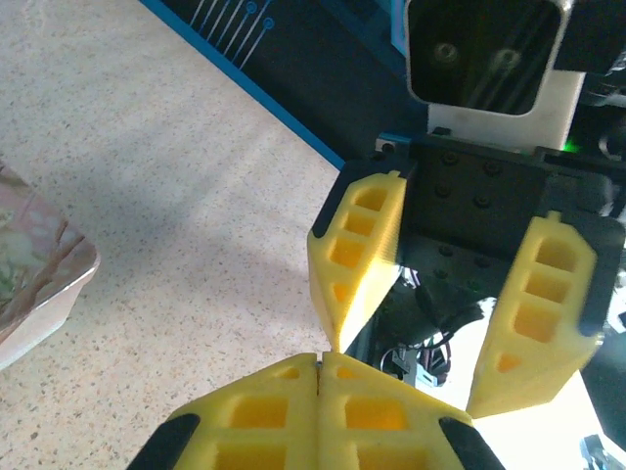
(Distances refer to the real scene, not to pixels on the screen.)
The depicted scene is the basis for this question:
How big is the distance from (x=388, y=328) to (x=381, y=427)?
42.0cm

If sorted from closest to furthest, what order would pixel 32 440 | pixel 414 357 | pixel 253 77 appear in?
pixel 32 440, pixel 414 357, pixel 253 77

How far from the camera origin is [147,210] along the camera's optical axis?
378 millimetres

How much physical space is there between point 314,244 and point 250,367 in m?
0.25

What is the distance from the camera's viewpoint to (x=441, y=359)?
1.747ft

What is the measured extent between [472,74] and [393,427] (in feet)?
0.35

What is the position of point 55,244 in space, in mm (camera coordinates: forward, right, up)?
(218, -149, -6)

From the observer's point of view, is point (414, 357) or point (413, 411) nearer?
point (413, 411)

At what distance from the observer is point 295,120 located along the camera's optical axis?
27.75 inches

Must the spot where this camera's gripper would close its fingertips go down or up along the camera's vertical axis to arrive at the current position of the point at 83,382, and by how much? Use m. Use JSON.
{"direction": "down", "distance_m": 0.068}

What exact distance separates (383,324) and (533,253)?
379mm

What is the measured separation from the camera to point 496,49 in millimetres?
111

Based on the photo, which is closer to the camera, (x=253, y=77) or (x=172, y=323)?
(x=172, y=323)

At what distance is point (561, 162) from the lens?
5.38 inches

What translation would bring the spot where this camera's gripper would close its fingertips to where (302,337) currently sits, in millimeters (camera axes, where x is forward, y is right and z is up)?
(315, -12, -76)

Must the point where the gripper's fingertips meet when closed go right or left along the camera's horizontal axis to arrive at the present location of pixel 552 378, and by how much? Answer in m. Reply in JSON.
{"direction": "right", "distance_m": 0.063}

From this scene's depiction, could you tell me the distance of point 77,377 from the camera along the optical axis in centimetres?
26.1

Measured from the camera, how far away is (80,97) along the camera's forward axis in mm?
408

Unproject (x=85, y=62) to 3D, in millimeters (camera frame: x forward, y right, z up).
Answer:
(445, -268, 203)

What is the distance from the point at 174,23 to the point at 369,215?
66.3 cm

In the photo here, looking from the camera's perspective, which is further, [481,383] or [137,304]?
[137,304]

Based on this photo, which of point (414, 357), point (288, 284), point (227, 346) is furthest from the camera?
point (414, 357)

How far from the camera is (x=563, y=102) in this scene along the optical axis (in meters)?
0.12

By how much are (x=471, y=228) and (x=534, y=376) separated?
0.07 metres

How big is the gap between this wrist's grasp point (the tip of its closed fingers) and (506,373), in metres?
0.05

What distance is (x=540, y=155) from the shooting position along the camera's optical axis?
5.42 inches

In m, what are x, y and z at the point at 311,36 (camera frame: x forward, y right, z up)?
(0.636, -0.002, 0.332)
